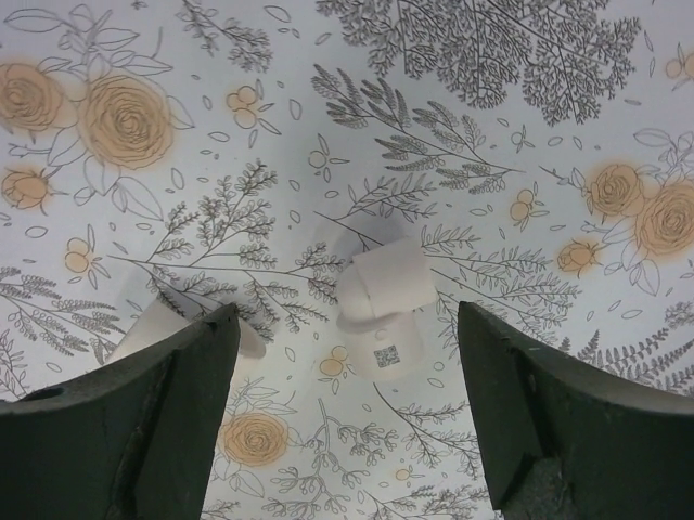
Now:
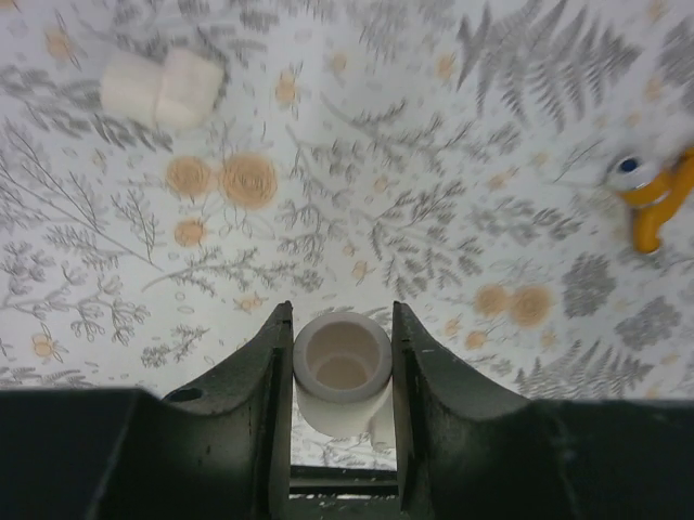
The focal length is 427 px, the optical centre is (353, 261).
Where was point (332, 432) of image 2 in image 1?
moved
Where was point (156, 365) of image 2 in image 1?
out of view
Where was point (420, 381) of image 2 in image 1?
on the gripper
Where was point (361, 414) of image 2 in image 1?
moved
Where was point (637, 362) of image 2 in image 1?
out of view
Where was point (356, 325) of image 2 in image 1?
moved
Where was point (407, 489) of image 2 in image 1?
on the gripper
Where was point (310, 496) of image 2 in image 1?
out of view
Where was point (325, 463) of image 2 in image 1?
out of view
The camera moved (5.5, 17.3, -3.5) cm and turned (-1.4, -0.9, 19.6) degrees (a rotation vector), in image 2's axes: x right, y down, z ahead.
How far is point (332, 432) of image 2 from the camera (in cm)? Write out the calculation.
Same point in image 1: it moved, so can't triangulate
Depth ~ 14.6 cm
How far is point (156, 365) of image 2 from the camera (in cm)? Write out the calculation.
Same point in image 1: out of view, so can't triangulate
Depth ~ 31.3 cm
